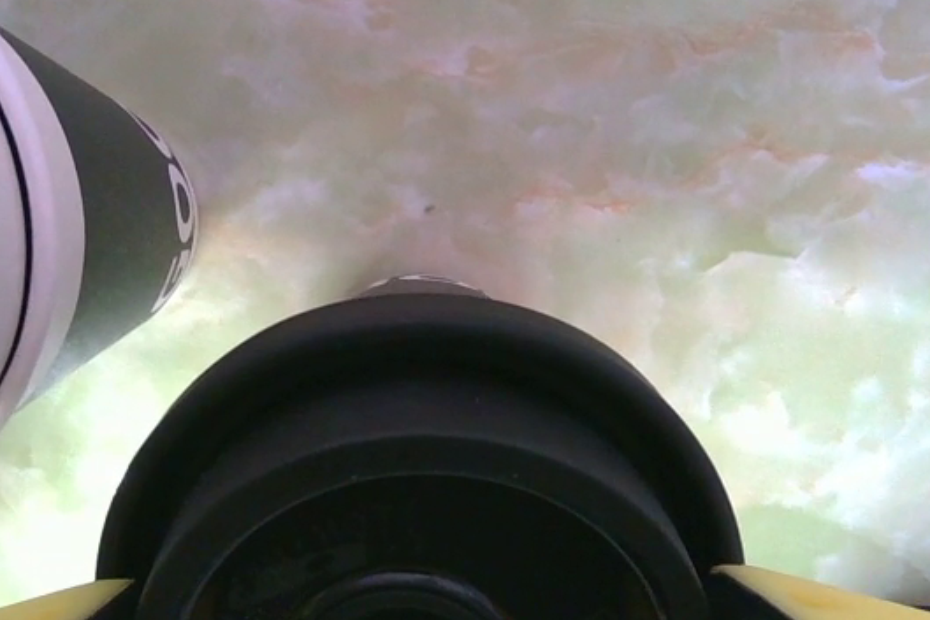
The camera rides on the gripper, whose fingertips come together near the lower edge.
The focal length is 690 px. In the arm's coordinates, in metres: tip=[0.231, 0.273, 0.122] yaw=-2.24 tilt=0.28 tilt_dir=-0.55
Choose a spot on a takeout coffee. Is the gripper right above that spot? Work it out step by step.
Takeout coffee: at (428, 580)
Spot straight below the gripper: (425, 604)
Offset right in the picture ≈ 0.000 m
Offset up in the picture ≈ 0.008 m
Picture right, in the arm's axes = (cos(yaw), sin(yaw)) = (cos(-2.24), sin(-2.24)) = (-0.620, -0.784)
Picture up, in the arm's axes = (-sin(yaw), cos(yaw)) = (0.784, -0.620)
Move = offset right · picture right + offset up · picture up = 0.000 · (-0.620, -0.784) + 0.008 · (0.784, -0.620) = (0.006, -0.005) m
New position = tip + move = (0.231, 0.273) + (0.006, -0.005) = (0.237, 0.268) m
Length of the move = √(0.006² + (-0.005)²) = 0.008 m
Lined up (within 0.02 m)? 0.008 < 0.02, so yes
